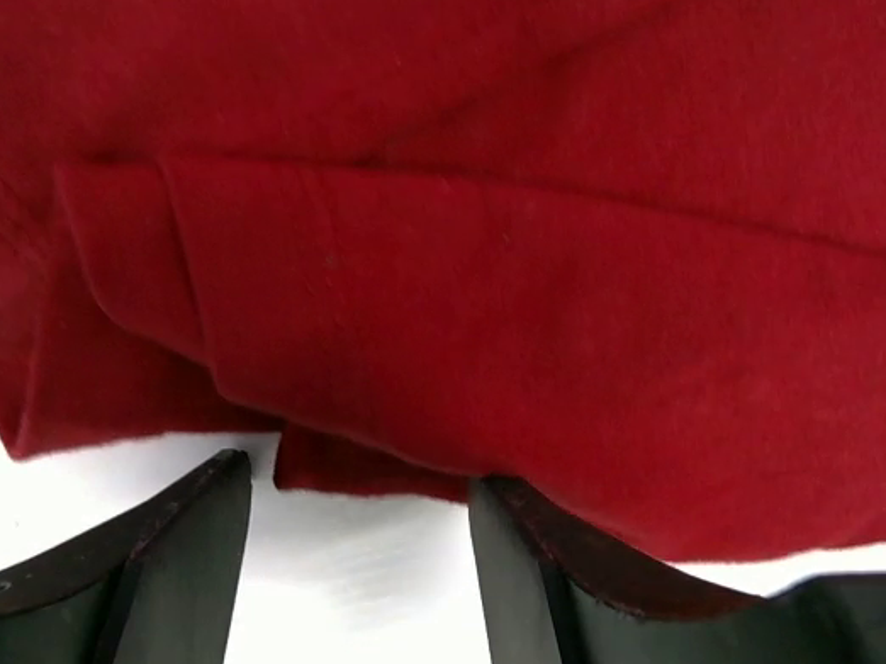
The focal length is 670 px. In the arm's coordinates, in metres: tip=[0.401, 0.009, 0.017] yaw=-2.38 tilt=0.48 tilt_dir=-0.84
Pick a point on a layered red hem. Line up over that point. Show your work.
Layered red hem: at (516, 311)
Where the gripper would land: (358, 460)
Offset right in the picture ≈ 0.030 m
Offset up in the picture ≈ 0.038 m
Picture right, in the arm's axes = (cos(yaw), sin(yaw)) = (cos(-2.38), sin(-2.38)) = (-0.724, -0.690)
Picture up, in the arm's axes = (-sin(yaw), cos(yaw)) = (0.690, -0.724)
Move = offset right · picture right + offset up · picture up = 0.030 · (-0.724, -0.690) + 0.038 · (0.690, -0.724) = (0.004, -0.048) m
New position = tip + move = (0.401, 0.009) + (0.004, -0.048) = (0.405, -0.039) m
Distance to move = √(0.004² + (-0.048)²) = 0.048 m
Lined up before the move (within 0.02 m)? 0.048 ≥ 0.02, so no
